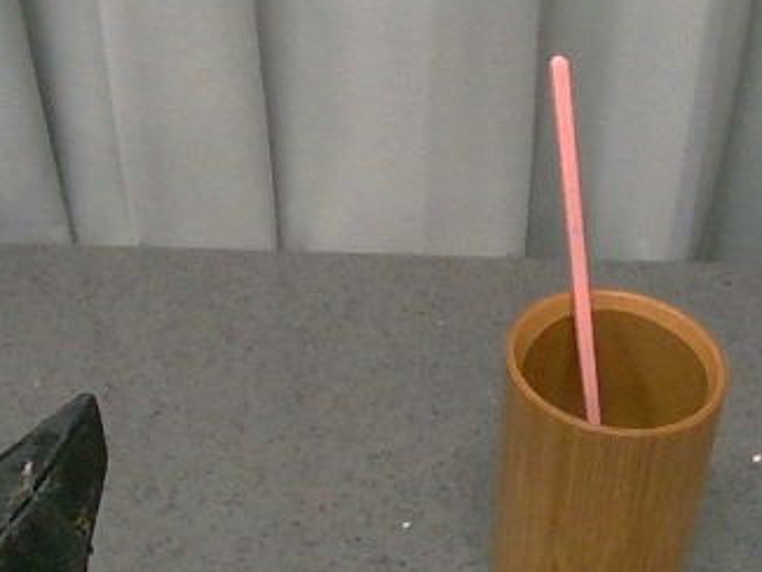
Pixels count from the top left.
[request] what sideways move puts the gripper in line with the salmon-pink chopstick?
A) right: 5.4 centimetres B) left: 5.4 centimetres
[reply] A) right: 5.4 centimetres
